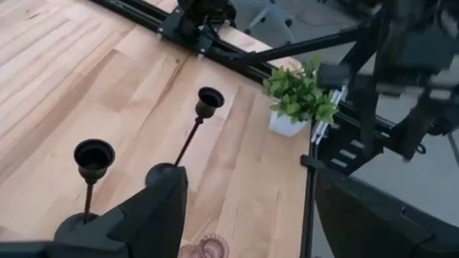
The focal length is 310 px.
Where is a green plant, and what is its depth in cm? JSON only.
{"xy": [302, 102], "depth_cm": 59.2}
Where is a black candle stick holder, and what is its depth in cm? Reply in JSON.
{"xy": [210, 101], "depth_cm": 35.9}
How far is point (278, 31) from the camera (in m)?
2.86
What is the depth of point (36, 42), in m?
0.58
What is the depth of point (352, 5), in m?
4.00
